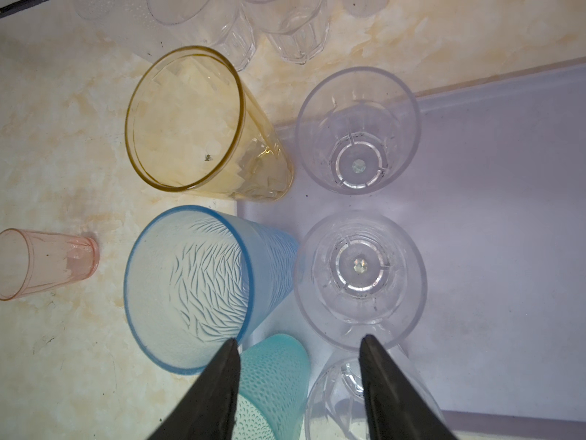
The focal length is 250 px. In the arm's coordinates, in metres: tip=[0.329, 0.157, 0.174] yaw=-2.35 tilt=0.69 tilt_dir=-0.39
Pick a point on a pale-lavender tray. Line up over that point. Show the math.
Pale-lavender tray: at (528, 228)
Spot straight below the gripper: (343, 289)
Error right in the image ≈ 0.157 m
Error up in the image ≈ 0.051 m
Image right, in the arm's axes = (cos(yaw), sin(yaw)) = (cos(-2.35), sin(-2.35)) = (-0.703, -0.711)
Image up, in the arm's axes = (-sin(yaw), cos(yaw)) = (0.711, -0.703)
Move = error right * image right + error up * image up = 0.157 * (-0.703, -0.711) + 0.051 * (0.711, -0.703) = (-0.074, -0.147) m
Target = tip + move = (0.329, 0.157) + (-0.074, -0.147) = (0.255, 0.010) m
Length of the move = sqrt((-0.074)^2 + (-0.147)^2) = 0.165 m
Lined up to begin with (within 0.02 m)? 0.165 >= 0.02, so no
